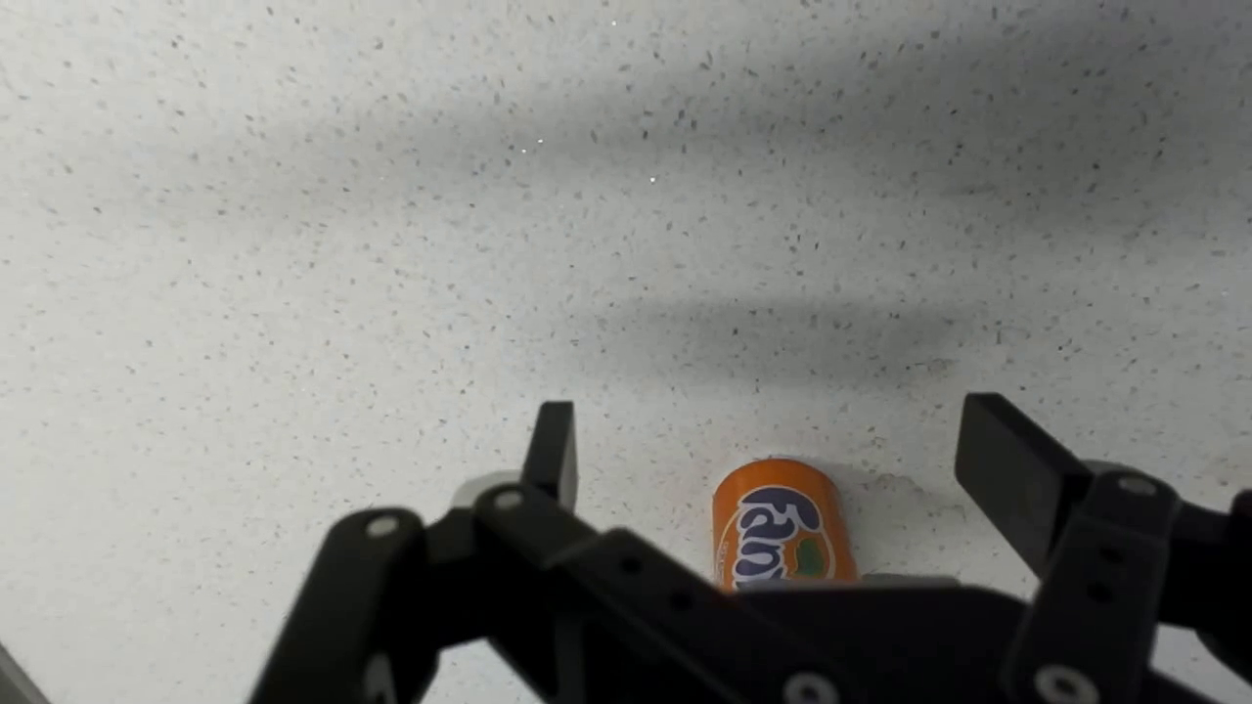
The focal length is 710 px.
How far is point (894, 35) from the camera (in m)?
0.22
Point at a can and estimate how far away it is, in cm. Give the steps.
Position in the image: (778, 524)
Edges: (712, 526), (843, 517)
Size in pixels = √((843 - 712)² + (526 - 517)²) = 131 px
Actual size ≈ 5.5 cm
Depth = focal length × actual size / size in pixels = 710 × 5.5 / 131 = 29.8 cm
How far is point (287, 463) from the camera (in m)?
0.34
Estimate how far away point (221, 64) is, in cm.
24.6
